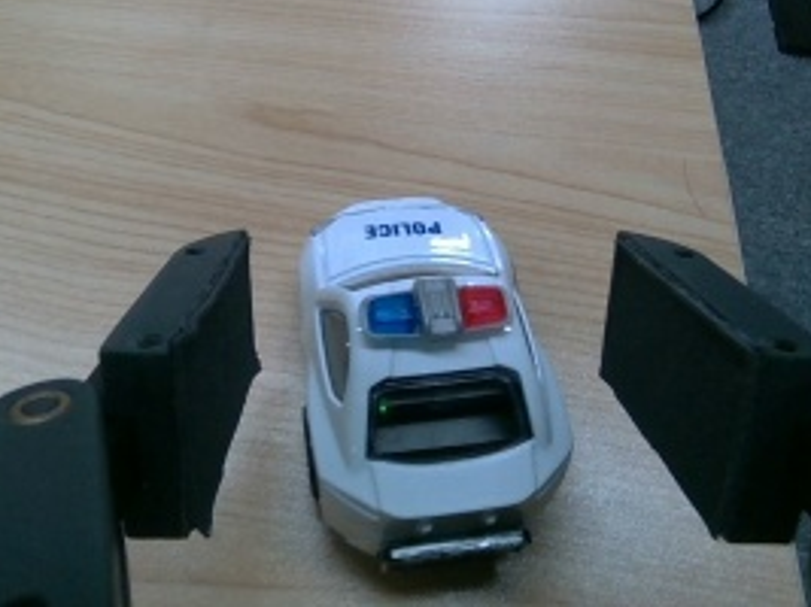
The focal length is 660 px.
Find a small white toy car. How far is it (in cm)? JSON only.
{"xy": [432, 414], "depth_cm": 9.8}
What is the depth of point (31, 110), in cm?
16.2
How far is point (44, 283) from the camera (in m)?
0.137
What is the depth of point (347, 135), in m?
0.162
